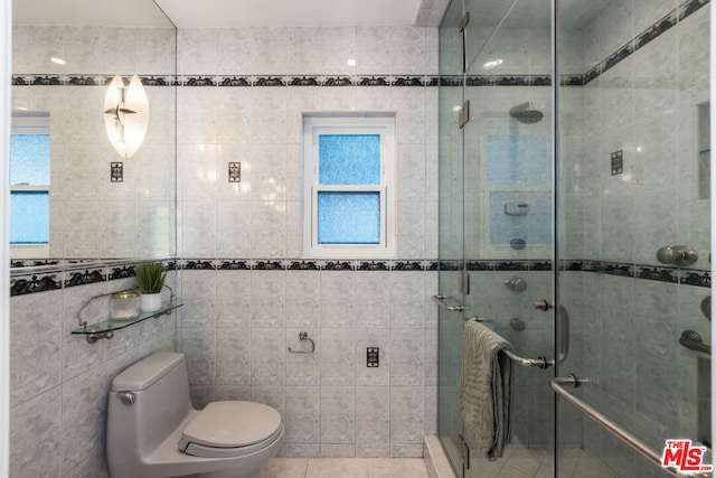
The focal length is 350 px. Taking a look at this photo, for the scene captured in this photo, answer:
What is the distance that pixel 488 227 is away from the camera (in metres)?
1.32

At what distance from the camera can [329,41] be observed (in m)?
2.02

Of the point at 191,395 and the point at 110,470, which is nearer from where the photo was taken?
the point at 110,470

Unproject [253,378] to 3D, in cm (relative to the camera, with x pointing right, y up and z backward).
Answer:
(-61, -81, -202)

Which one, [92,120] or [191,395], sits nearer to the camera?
[92,120]

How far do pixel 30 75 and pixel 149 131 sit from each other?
71cm

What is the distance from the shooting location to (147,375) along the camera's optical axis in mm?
1546

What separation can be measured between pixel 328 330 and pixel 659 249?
1.64 meters

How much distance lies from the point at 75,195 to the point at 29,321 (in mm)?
480

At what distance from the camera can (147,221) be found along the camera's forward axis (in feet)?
5.95

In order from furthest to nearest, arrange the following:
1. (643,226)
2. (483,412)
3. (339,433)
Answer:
(339,433) → (483,412) → (643,226)

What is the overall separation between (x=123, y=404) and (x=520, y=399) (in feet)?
5.08

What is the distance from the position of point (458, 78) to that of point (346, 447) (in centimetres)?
208

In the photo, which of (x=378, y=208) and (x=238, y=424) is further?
(x=378, y=208)

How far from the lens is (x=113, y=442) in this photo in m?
1.44

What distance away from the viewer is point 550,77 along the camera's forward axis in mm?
957

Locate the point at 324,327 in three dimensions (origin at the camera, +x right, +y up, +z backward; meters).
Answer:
(-0.19, -0.52, -2.03)

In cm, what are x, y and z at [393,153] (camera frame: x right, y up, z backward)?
(21, 51, -211)

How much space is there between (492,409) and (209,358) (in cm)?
159

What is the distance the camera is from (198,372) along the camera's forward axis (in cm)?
204

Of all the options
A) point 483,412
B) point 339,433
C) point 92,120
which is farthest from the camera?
point 339,433

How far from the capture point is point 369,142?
215 cm

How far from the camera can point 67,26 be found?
1289 mm
